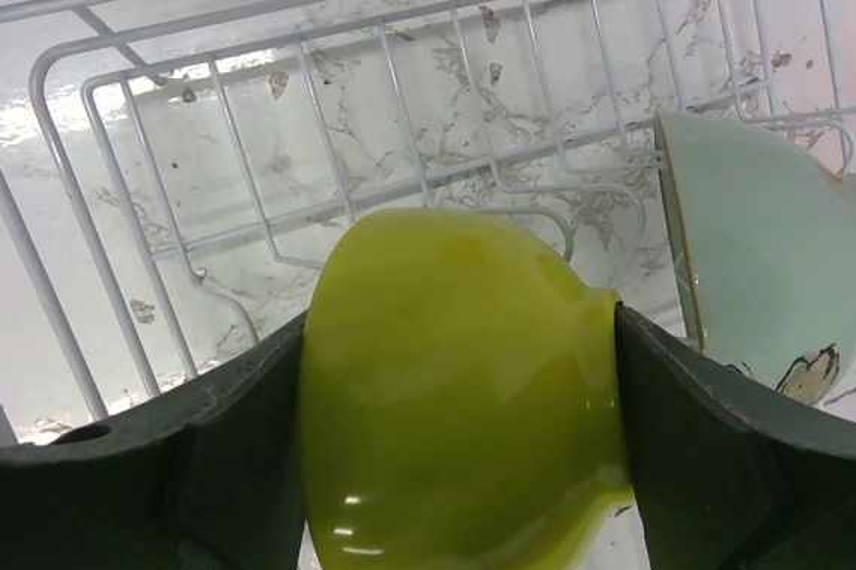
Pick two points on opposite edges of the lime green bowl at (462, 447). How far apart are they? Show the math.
Actual size ≈ 6.6 cm
Opposite edges: (300, 406), (617, 406)
Size in pixels = 617 - 300 = 317 px
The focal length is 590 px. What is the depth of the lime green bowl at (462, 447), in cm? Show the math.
Depth = focal length × actual size / size in pixels = 590 × 6.6 / 317 = 12.3 cm
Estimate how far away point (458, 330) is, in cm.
12.1
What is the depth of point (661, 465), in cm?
11.0
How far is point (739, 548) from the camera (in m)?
0.077
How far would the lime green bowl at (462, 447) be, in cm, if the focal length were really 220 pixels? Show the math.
Depth = focal length × actual size / size in pixels = 220 × 6.6 / 317 = 4.6 cm
